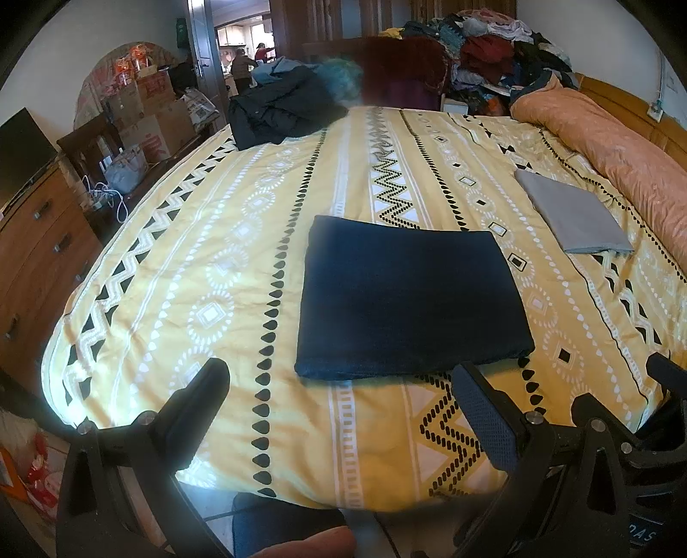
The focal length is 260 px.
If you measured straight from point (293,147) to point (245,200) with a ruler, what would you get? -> About 339 millimetres
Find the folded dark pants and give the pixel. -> (411,300)
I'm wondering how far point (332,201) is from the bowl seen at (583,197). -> I can't tell, because I don't see any bowl.
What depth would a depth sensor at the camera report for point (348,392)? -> About 268 millimetres
